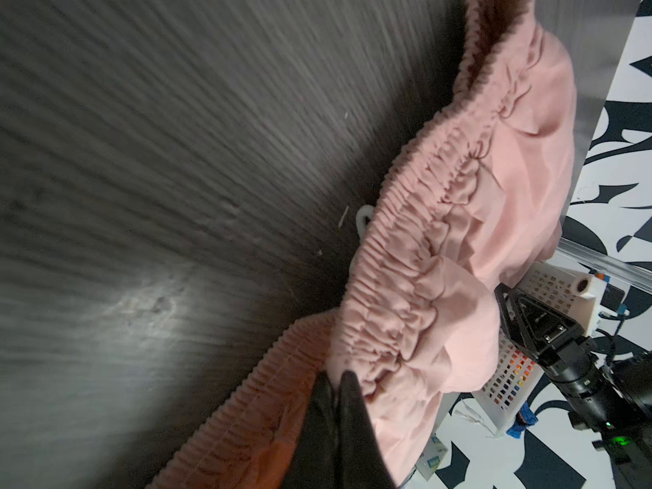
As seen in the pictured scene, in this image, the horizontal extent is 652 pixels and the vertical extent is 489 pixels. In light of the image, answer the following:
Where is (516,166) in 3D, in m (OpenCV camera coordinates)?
(0.111, -0.042, 0.154)

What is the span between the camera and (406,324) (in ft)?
0.37

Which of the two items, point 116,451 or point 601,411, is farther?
point 601,411

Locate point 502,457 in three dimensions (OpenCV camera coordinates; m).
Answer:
(0.470, 0.528, 0.735)

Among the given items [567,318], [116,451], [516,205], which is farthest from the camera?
[567,318]

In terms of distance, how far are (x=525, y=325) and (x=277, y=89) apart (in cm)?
44.1

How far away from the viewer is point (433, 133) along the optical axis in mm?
110

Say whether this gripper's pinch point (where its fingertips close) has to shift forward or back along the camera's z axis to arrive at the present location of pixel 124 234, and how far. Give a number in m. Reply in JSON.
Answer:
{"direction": "back", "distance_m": 0.026}

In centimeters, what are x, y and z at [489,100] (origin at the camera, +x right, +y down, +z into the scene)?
(6.9, -5.7, 11.2)

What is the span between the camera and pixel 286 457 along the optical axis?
102mm

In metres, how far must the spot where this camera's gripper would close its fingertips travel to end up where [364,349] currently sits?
0.02

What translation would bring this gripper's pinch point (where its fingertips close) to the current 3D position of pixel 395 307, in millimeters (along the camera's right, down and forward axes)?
(26, -24, 14)

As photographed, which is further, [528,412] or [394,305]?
[528,412]

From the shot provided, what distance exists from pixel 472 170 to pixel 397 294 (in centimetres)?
6.7

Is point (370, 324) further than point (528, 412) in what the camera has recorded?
No

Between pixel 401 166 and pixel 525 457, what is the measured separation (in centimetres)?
94.2

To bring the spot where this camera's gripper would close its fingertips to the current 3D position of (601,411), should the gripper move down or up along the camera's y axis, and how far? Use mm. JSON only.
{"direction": "down", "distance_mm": 158}

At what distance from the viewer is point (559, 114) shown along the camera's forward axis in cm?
14.7

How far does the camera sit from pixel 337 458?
6.5cm

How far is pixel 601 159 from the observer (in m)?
0.49

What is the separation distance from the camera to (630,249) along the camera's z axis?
0.65 metres

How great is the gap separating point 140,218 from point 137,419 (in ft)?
0.23

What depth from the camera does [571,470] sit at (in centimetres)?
66.1

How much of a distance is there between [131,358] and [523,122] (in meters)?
0.19

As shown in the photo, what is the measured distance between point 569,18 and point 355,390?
0.843 feet

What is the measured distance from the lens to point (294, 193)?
0.322 feet

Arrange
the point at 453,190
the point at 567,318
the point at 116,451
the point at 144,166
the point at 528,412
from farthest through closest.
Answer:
the point at 528,412
the point at 567,318
the point at 453,190
the point at 116,451
the point at 144,166
